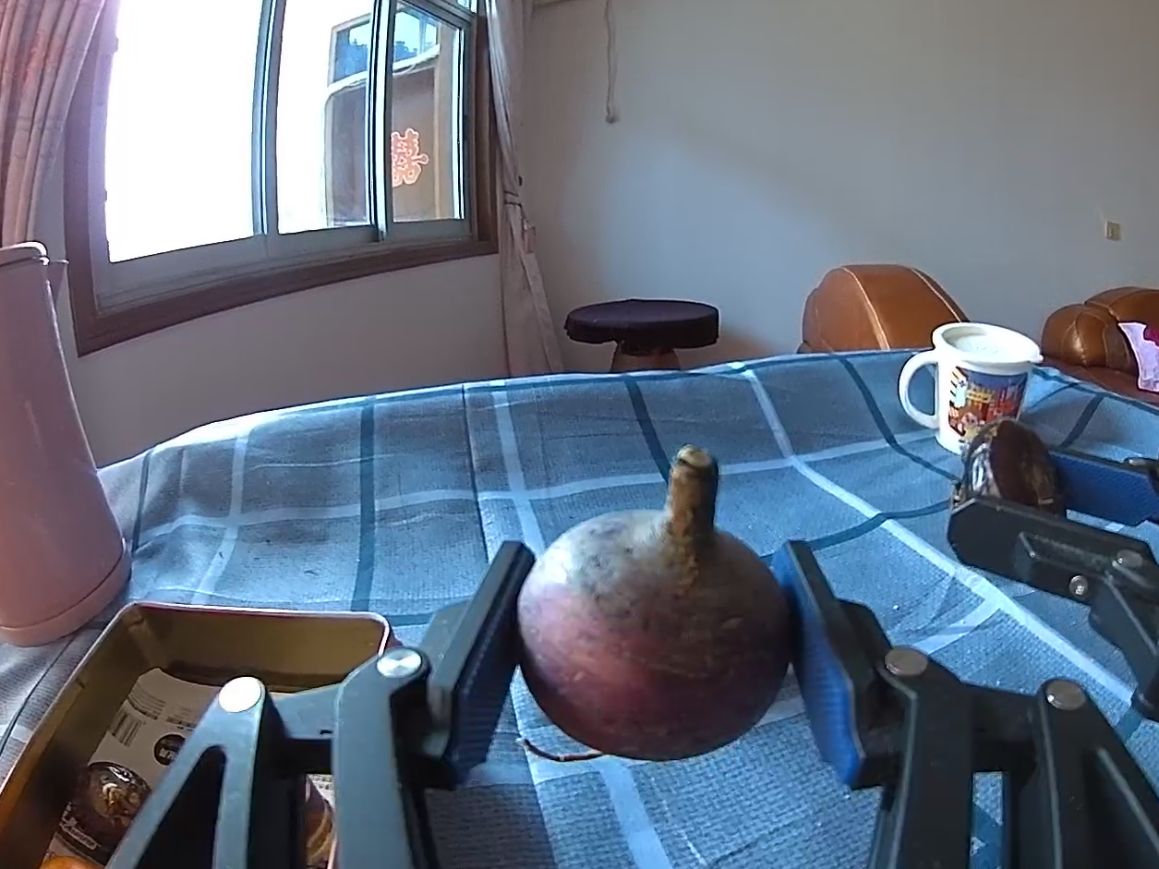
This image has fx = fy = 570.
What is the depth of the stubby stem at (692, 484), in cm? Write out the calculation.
Real size ≈ 1.8 cm
Edges: (687, 554), (695, 446)
Apparent size = √((695 − 687)² + (554 − 446)²) = 108 px
Depth = focal length × real size ÷ apparent size = 570 × 1.8 ÷ 108 = 9.5 cm
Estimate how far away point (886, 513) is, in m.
0.343
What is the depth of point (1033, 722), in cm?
5.9
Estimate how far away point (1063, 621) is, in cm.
22.2
